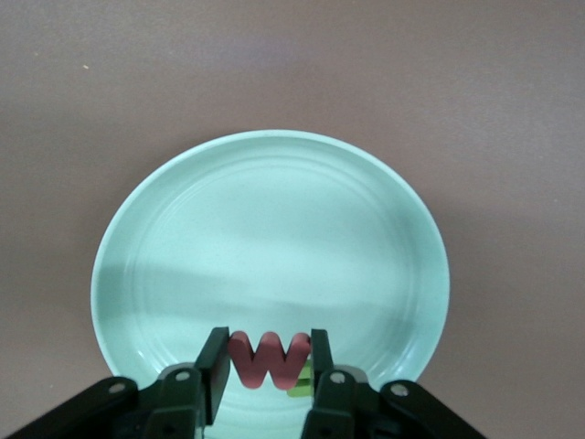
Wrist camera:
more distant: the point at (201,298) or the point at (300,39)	the point at (201,298)
